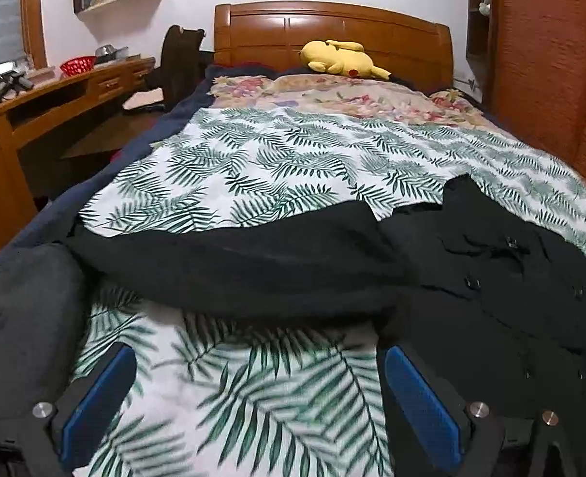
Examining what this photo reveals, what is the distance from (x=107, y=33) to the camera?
4.383 feet

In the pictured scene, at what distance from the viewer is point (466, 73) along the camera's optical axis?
5.155 feet

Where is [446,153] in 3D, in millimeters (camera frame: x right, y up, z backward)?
(393, 218, -663)

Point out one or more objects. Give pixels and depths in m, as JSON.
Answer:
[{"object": "bed", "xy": [313, 165], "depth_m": 0.502}, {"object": "black coat", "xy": [506, 286], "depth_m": 0.286}]

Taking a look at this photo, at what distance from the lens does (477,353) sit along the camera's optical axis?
200mm

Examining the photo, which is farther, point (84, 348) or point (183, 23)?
point (183, 23)

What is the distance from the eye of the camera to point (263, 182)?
17.94 inches

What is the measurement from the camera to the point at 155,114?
3.694 ft

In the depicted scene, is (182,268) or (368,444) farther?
(182,268)

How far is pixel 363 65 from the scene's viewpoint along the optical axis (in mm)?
1350

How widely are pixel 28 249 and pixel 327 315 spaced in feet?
0.949

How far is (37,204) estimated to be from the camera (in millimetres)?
818

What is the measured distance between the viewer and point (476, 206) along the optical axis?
15.87 inches

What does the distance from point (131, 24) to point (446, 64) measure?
6.599 feet

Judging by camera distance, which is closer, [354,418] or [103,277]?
[354,418]

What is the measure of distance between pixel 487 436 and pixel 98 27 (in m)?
2.332

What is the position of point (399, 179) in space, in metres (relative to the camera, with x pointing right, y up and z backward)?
(0.194, 0.108, -0.509)

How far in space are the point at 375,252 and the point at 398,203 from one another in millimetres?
210
